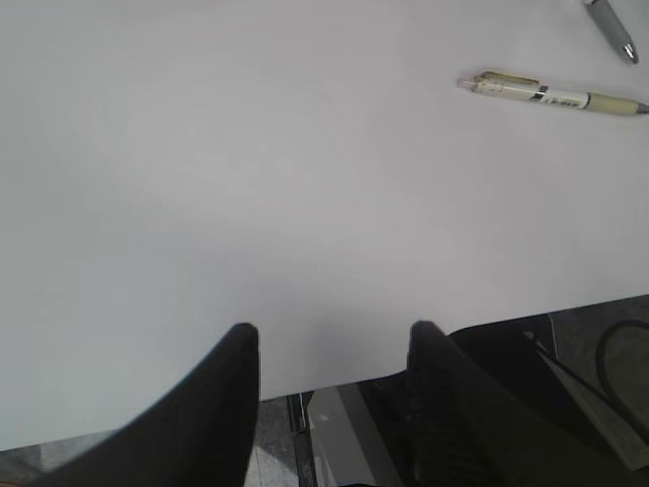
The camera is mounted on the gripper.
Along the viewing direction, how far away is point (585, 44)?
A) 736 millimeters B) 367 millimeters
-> B
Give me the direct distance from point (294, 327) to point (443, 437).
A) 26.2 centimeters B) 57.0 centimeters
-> A
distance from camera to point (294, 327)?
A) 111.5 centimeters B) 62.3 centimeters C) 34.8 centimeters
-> C
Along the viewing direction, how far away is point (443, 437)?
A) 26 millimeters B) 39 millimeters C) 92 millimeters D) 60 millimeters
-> C
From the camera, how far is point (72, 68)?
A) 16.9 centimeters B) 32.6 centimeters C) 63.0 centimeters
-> B
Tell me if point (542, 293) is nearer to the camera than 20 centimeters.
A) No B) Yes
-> A
